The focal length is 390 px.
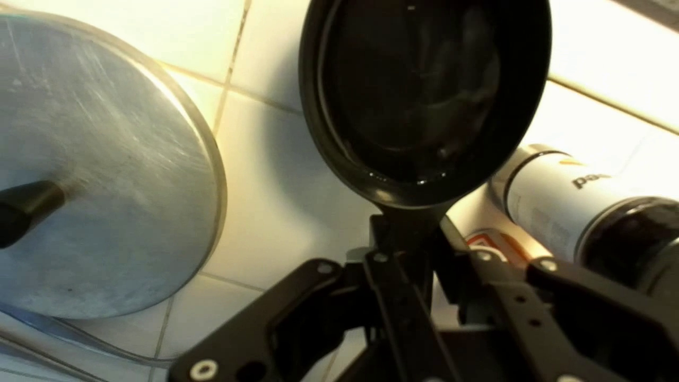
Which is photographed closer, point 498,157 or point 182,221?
point 498,157

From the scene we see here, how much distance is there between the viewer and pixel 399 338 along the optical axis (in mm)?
83

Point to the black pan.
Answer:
[425, 101]

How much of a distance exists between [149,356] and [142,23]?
202mm

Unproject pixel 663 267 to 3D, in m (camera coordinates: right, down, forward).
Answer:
(0.102, 0.023, 0.124)

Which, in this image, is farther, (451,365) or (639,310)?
(639,310)

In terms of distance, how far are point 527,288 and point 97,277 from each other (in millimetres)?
204

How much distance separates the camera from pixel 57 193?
0.177 meters

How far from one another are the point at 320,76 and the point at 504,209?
127 millimetres

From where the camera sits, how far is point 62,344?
24.5cm

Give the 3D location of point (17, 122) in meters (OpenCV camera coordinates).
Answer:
(-0.142, -0.031, 0.170)

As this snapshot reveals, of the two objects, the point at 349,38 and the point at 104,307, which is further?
the point at 104,307

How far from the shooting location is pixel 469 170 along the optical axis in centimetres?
16.1

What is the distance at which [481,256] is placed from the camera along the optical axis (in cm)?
12.7

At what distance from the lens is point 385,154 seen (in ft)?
0.568

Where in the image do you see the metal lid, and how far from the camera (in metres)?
(132, 159), 0.180 metres

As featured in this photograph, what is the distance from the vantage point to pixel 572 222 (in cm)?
15.7

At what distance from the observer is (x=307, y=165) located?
213 millimetres

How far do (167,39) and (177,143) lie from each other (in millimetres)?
51
